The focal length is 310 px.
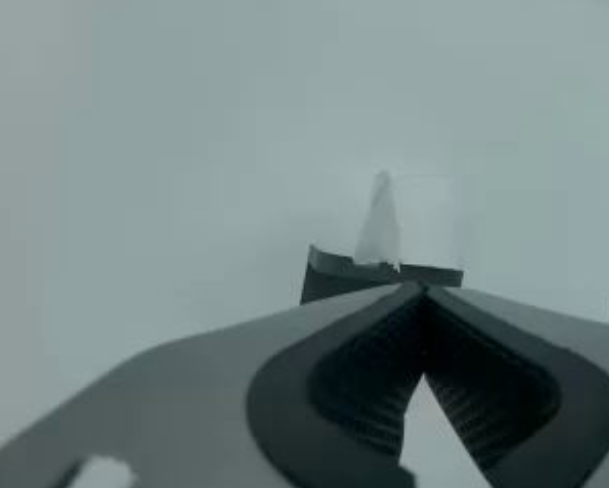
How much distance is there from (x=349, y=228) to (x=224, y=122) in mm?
218

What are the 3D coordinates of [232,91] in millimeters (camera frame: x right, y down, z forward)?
(-108, -197, 402)

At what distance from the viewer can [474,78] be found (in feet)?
1.409

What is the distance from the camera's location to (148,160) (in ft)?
1.312

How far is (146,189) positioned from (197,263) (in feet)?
0.361

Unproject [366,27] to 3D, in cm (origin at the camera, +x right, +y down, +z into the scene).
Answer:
(7.8, -34.0, 41.0)

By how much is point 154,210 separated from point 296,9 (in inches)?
13.76

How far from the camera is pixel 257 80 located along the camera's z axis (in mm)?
403

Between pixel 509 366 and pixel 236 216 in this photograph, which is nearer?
pixel 509 366

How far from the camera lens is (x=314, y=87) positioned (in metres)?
0.410

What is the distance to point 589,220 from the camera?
18.47 inches

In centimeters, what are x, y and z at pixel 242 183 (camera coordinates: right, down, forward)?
(-8.0, -7.4, 41.1)

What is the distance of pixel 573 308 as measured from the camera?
0.469 metres

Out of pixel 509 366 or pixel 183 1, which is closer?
pixel 509 366

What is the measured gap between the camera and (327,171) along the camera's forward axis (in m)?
0.418

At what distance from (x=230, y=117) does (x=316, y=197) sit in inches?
6.14

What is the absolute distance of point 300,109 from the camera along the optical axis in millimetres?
410

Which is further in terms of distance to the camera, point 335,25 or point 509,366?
point 335,25

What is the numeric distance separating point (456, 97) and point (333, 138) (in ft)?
0.751

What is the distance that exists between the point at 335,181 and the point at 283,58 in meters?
0.194

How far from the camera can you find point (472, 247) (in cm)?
44.0
